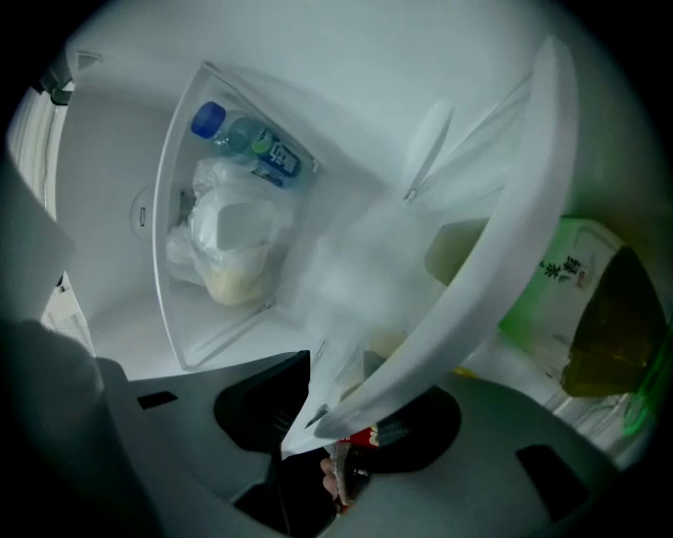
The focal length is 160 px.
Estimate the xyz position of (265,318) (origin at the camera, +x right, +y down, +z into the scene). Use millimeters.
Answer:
(-188, 124, 394)

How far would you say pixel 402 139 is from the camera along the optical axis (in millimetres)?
114

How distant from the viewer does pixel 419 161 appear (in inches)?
5.25

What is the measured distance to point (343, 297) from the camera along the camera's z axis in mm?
367

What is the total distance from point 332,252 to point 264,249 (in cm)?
14.4

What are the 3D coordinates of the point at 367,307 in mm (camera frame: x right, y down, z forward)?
(71, 80, 354)

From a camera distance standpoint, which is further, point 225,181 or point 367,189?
point 367,189

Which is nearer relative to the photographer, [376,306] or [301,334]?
[376,306]

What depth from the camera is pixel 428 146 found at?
0.338 ft

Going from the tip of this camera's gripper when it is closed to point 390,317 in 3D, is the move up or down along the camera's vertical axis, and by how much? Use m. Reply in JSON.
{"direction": "down", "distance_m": 0.050}

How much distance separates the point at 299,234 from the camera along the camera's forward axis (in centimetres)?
36.3

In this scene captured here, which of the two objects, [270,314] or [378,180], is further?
[270,314]

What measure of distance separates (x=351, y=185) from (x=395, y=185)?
0.327 ft

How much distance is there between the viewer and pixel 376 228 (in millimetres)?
308

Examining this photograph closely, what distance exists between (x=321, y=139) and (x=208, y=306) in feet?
1.41

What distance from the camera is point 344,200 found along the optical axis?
0.31 meters

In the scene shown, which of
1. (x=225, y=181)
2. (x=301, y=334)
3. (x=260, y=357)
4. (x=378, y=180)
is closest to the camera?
(x=225, y=181)

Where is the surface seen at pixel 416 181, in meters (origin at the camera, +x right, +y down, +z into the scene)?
(0.105, -0.119, 0.177)

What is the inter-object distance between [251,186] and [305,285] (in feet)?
0.83

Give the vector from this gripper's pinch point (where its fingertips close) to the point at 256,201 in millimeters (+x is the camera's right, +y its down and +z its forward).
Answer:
(-113, -160, 106)

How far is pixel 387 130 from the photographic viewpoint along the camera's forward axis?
11.1 cm

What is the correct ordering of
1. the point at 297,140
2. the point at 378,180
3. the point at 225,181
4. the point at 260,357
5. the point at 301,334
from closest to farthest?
the point at 225,181, the point at 297,140, the point at 378,180, the point at 260,357, the point at 301,334

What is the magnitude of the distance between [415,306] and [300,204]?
34.1cm

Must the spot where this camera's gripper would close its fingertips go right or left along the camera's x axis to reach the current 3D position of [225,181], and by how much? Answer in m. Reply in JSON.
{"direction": "left", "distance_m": 0.131}

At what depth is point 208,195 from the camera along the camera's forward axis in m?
0.15

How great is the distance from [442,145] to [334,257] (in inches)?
11.09

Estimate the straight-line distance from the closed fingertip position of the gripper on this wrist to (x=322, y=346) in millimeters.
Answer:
319
